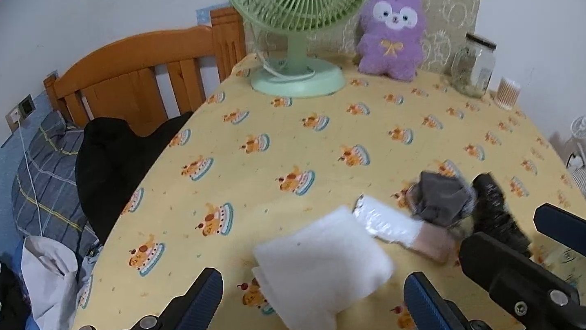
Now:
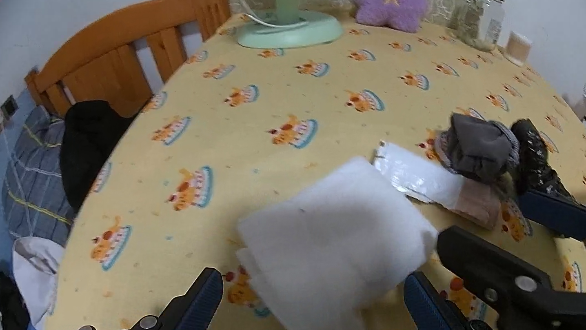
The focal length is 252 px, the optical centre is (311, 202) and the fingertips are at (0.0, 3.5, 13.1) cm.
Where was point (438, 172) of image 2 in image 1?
[402, 219]
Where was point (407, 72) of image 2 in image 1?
[396, 127]
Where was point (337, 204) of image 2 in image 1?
[322, 240]
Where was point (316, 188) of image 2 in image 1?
[310, 228]
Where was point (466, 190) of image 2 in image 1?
[423, 234]
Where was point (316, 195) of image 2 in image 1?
[309, 233]
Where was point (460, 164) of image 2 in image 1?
[423, 212]
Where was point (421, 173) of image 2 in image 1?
[389, 220]
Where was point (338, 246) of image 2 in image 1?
[321, 269]
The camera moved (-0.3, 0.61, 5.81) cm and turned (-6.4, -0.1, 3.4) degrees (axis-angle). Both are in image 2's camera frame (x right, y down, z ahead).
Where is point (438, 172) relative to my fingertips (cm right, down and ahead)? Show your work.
Match in image 1: (402, 219)
Lens distortion: too large to triangulate
Estimated depth ~ 14.3 cm
Right of the camera ~ 7.9 cm
Down from the camera ~ -1.9 cm
Offset = (right, down, depth) - fingertips = (7.9, -1.9, 14.3) - (0.0, 3.5, 13.1) = (7.9, -5.4, 1.2) cm
Between the fingers? no
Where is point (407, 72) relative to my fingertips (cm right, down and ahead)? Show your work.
Match in image 1: (396, 127)
Lens distortion: too large to triangulate
Estimated depth ~ 25.2 cm
Right of the camera ~ 11.3 cm
Down from the camera ~ -15.2 cm
Offset = (right, down, depth) - fingertips = (11.3, -15.2, 25.2) - (0.0, 3.5, 13.1) = (11.3, -18.7, 12.1) cm
Between the fingers? no
